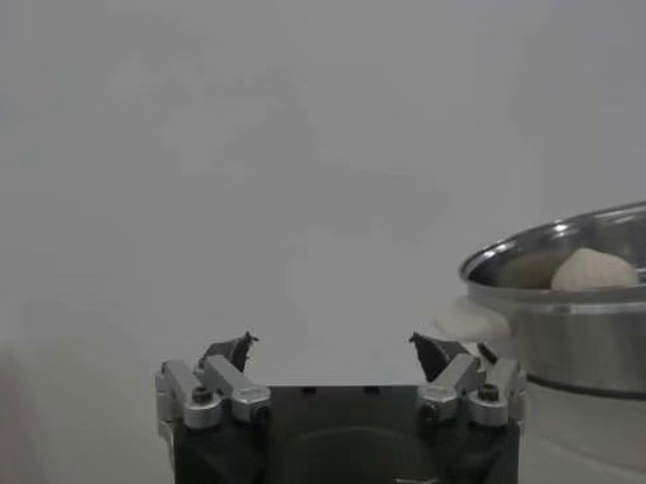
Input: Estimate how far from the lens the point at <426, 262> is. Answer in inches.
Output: 26.6
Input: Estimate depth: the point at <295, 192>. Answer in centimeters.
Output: 64.7
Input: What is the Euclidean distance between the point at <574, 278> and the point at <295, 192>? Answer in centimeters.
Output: 37.8
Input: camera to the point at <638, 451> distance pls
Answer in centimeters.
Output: 28.6
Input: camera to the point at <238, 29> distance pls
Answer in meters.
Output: 0.618
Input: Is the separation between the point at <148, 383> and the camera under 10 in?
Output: No.
